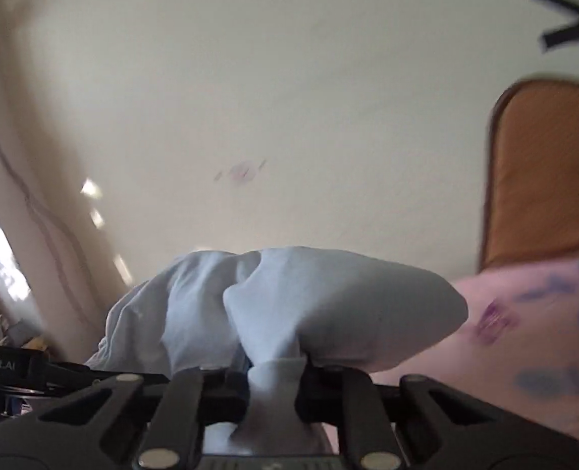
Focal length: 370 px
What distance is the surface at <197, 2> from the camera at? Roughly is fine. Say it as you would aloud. Forty-four centimetres.
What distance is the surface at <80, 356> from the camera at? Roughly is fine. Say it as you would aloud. Seventy-eight centimetres.
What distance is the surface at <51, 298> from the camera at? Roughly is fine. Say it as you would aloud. Seventy-six centimetres.
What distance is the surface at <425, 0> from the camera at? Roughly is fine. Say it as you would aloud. Thirty-three centimetres.
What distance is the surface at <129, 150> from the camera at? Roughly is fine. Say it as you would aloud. Sixty-one centimetres.
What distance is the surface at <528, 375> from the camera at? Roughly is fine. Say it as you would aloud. Twenty-three centimetres.
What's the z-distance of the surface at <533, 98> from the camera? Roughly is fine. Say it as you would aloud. Thirty-one centimetres.
